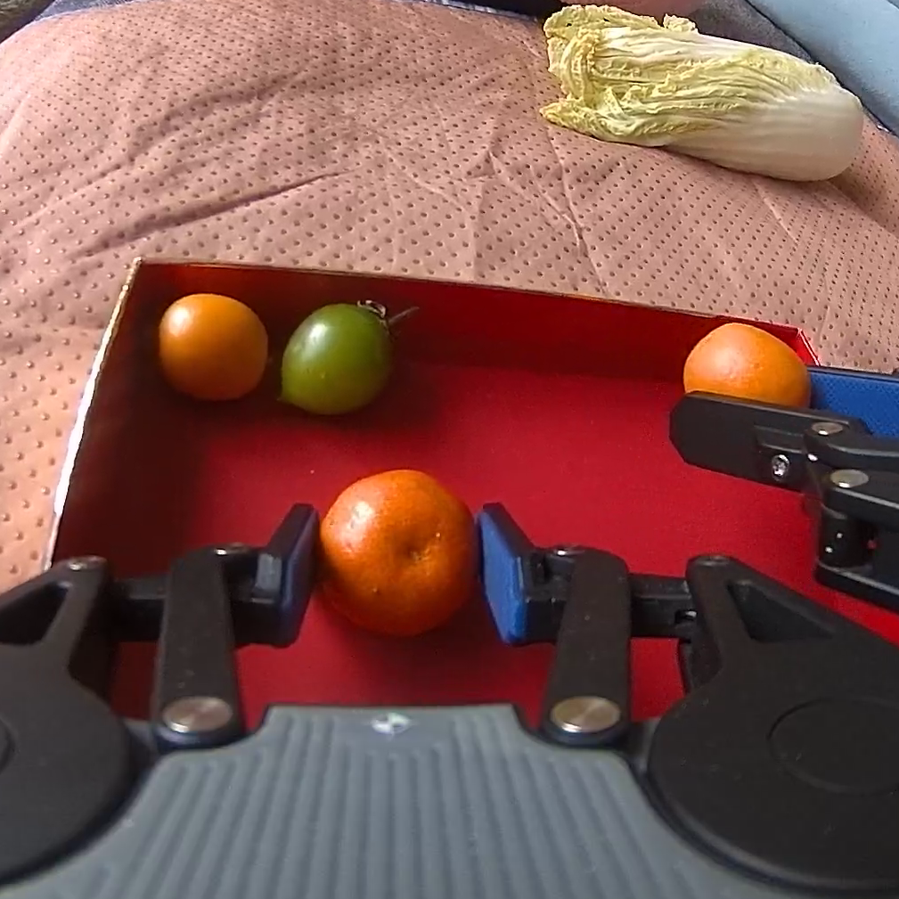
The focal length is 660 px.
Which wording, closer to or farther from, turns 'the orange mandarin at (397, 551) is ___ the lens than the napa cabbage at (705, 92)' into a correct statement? Closer to.
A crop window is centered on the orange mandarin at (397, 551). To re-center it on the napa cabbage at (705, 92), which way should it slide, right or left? Right.
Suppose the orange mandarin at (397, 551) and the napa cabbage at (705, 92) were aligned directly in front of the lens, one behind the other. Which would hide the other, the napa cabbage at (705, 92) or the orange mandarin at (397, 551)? The orange mandarin.
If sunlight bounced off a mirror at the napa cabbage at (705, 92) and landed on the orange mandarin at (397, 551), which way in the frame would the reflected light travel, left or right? Left.
